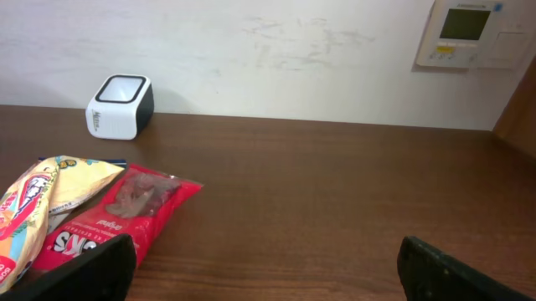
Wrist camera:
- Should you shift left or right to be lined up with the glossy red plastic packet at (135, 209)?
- Left.
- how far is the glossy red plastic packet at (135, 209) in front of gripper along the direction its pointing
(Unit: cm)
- 17.4 centimetres.
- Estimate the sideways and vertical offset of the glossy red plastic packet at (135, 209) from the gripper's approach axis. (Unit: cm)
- 14.6 centimetres to the left; 11.5 centimetres down.
